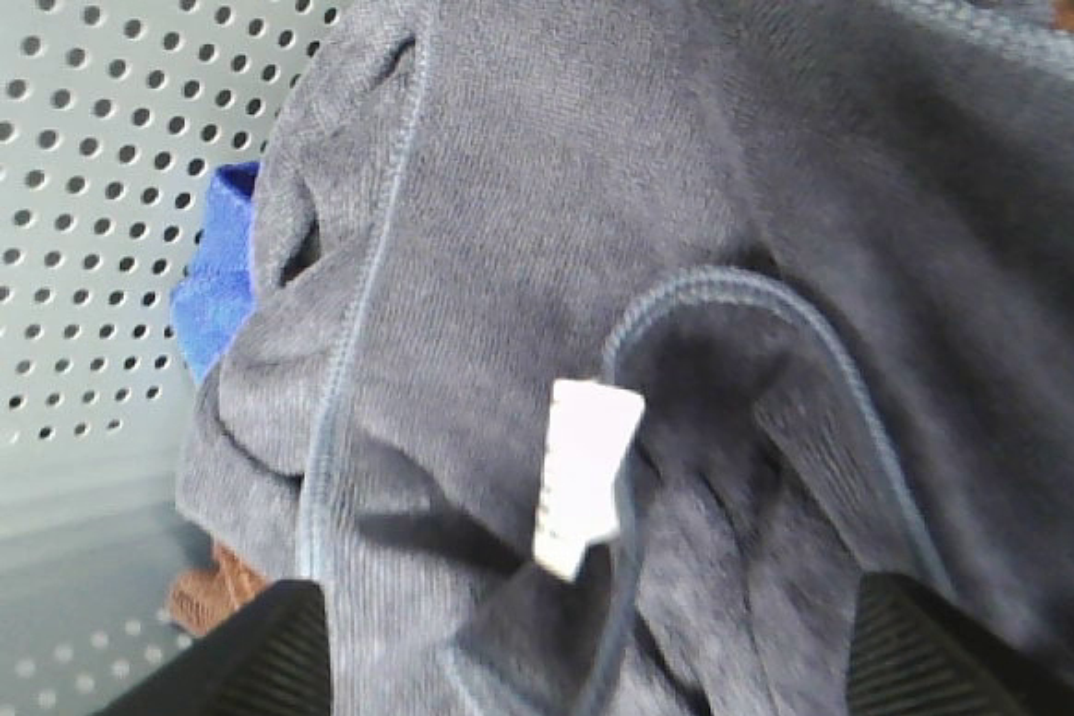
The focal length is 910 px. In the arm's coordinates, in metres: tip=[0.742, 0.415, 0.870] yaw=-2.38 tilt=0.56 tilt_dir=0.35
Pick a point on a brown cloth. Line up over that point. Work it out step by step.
Brown cloth: at (214, 593)
Where the gripper would land: (748, 525)
Offset right in the image: about -0.139 m
Offset up in the image: about -0.036 m
Image right, in the arm's axes = (cos(yaw), sin(yaw)) = (cos(-2.38), sin(-2.38)) = (-0.724, -0.690)
Image up, in the arm's axes = (-sin(yaw), cos(yaw)) = (0.690, -0.724)
Move = offset right * image right + offset up * image up = -0.139 * (-0.724, -0.690) + (-0.036) * (0.690, -0.724) = (0.076, 0.122) m
Goal = tip + move = (0.742, 0.415) + (0.076, 0.122) = (0.818, 0.537) m
Length of the move = sqrt(0.076^2 + 0.122^2) = 0.144 m
Already lined up (within 0.02 m)? 0.144 >= 0.02, so no
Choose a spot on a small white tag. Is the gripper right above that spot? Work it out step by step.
Small white tag: at (584, 469)
Where the gripper would land: (748, 525)
Offset right in the image: about -0.008 m
Offset up in the image: about 0.020 m
Image right, in the arm's axes = (cos(yaw), sin(yaw)) = (cos(-2.38), sin(-2.38)) = (-0.724, -0.690)
Image up, in the arm's axes = (-sin(yaw), cos(yaw)) = (0.690, -0.724)
Move = offset right * image right + offset up * image up = -0.008 * (-0.724, -0.690) + 0.020 * (0.690, -0.724) = (0.020, -0.009) m
Goal = tip + move = (0.742, 0.415) + (0.020, -0.009) = (0.762, 0.406) m
Length of the move = sqrt(0.020^2 + (-0.009)^2) = 0.022 m
Lined up (within 0.02 m)? 0.022 >= 0.02, so no
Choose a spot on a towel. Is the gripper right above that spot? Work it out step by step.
Towel: at (552, 242)
Where the gripper would land: (748, 525)
Offset right in the image: about -0.050 m
Offset up in the image: about 0.055 m
Image right, in the arm's axes = (cos(yaw), sin(yaw)) = (cos(-2.38), sin(-2.38)) = (-0.724, -0.690)
Image up, in the arm's axes = (-sin(yaw), cos(yaw)) = (0.690, -0.724)
Move = offset right * image right + offset up * image up = -0.050 * (-0.724, -0.690) + 0.055 * (0.690, -0.724) = (0.074, -0.005) m
Goal = tip + move = (0.742, 0.415) + (0.074, -0.005) = (0.816, 0.410) m
Length of the move = sqrt(0.074^2 + (-0.005)^2) = 0.074 m
Lined up (within 0.02 m)? 0.074 >= 0.02, so no
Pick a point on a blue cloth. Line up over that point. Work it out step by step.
Blue cloth: at (222, 270)
Where the gripper would land: (748, 525)
Offset right in the image: about -0.159 m
Offset up in the image: about 0.046 m
Image right, in the arm's axes = (cos(yaw), sin(yaw)) = (cos(-2.38), sin(-2.38)) = (-0.724, -0.690)
Image up, in the arm's axes = (-sin(yaw), cos(yaw)) = (0.690, -0.724)
Move = offset right * image right + offset up * image up = -0.159 * (-0.724, -0.690) + 0.046 * (0.690, -0.724) = (0.147, 0.076) m
Goal = tip + move = (0.742, 0.415) + (0.147, 0.076) = (0.889, 0.491) m
Length of the move = sqrt(0.147^2 + 0.076^2) = 0.165 m
Already lined up (within 0.02 m)? 0.165 >= 0.02, so no
